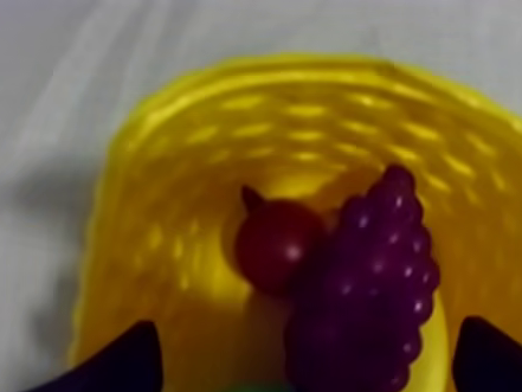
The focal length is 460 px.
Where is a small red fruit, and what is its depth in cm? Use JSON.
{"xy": [279, 242], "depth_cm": 24.0}
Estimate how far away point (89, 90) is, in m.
0.296
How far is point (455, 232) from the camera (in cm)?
24.4
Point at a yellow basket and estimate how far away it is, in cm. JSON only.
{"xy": [519, 201], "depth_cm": 20.1}
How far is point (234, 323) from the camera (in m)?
0.253
